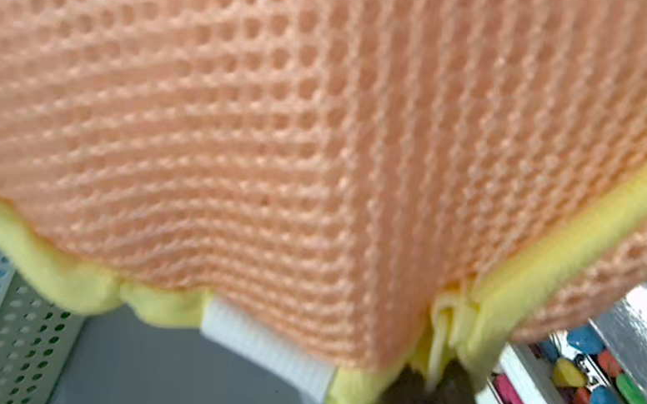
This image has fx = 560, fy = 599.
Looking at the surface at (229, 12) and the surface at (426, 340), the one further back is the surface at (426, 340).
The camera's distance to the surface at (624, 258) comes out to 0.07 metres.
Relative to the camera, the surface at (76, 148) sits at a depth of 0.08 metres.
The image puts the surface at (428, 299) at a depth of 0.08 metres.
